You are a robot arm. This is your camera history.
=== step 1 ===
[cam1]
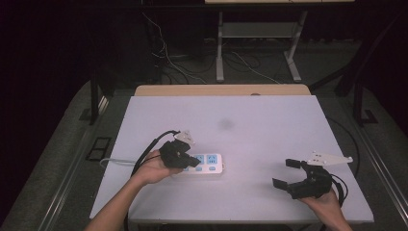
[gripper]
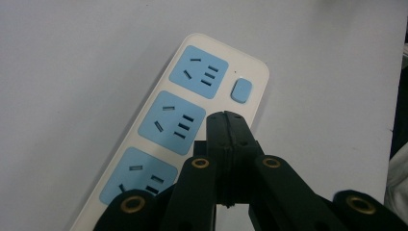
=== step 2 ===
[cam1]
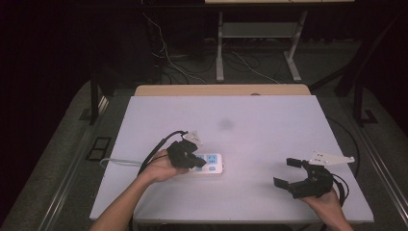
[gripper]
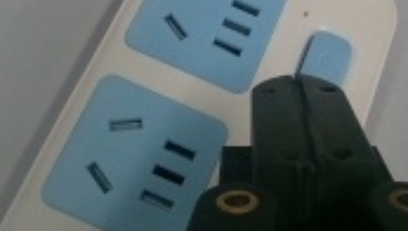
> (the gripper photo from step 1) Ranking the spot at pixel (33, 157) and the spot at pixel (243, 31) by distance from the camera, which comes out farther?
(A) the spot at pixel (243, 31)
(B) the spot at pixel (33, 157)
A
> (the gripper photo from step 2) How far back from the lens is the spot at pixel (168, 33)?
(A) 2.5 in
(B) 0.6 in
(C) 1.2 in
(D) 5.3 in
D
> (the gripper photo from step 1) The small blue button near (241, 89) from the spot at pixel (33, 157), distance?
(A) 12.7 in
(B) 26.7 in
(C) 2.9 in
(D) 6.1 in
D
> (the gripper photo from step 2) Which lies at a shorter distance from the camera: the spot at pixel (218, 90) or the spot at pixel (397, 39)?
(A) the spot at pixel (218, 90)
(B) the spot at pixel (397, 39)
A
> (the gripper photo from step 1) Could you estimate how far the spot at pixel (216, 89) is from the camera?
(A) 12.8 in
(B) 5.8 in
B
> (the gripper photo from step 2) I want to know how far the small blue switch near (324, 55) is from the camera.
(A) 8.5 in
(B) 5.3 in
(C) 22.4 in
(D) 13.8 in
B
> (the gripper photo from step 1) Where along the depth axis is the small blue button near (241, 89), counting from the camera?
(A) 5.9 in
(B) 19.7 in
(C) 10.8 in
A
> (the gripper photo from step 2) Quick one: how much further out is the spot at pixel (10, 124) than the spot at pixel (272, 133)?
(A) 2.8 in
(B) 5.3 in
A
